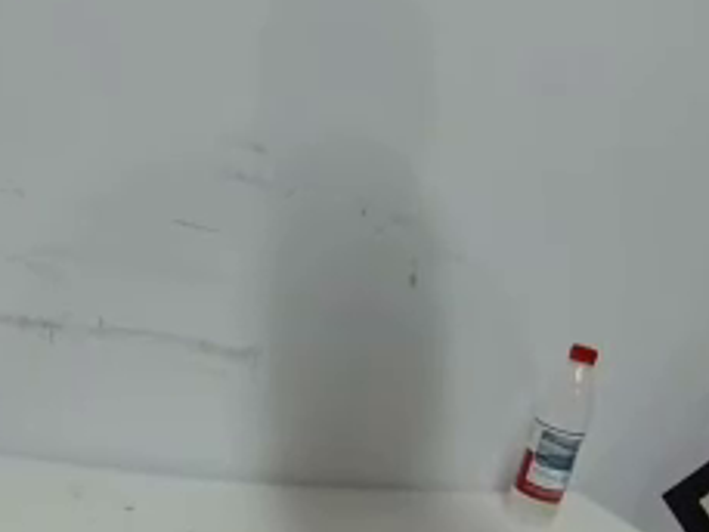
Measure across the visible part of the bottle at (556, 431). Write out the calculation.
Physical span ≈ 20.4 cm
Edge pixels: (534, 504), (584, 347)
Span in pixels = sqrt((584 - 534)^2 + (504 - 347)^2) = 165 px
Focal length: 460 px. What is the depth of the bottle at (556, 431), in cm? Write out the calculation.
Depth = focal length * physical span / span in pixels = 460 * 20.4 / 165 = 56.9 cm
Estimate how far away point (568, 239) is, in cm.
62.1
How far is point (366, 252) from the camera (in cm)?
51.6
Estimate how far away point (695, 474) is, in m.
0.12
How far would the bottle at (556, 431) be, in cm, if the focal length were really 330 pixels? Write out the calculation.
Depth = focal length * physical span / span in pixels = 330 * 20.4 / 165 = 40.8 cm
